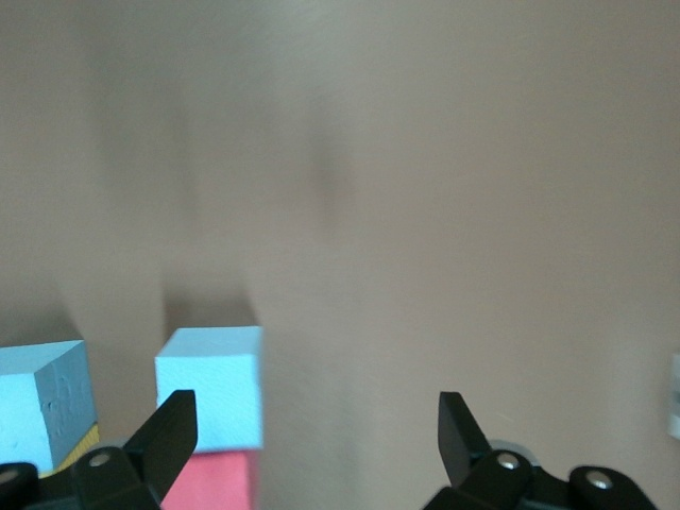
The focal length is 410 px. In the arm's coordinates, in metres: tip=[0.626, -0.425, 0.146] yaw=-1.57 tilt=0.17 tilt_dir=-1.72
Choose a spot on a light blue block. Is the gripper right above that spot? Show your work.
Light blue block: at (214, 361)
Spot straight below the gripper: (297, 321)
Gap right in the picture: about -0.052 m
Gap up in the picture: about -0.005 m
Picture right, in the arm's axes = (cos(yaw), sin(yaw)) = (cos(-1.57), sin(-1.57)) = (0.001, -1.000)
Picture up, in the arm's axes = (-sin(yaw), cos(yaw)) = (1.000, 0.001)
Move = gap right * picture right + gap up * picture up = -0.052 * (0.001, -1.000) + (-0.005) * (1.000, 0.001) = (-0.005, 0.052) m
New position = tip + move = (0.626, -0.425) + (-0.005, 0.052) = (0.621, -0.373) m
Distance to move = sqrt((-0.005)^2 + 0.052^2) = 0.052 m
Lined up (within 0.02 m)? 0.052 >= 0.02, so no
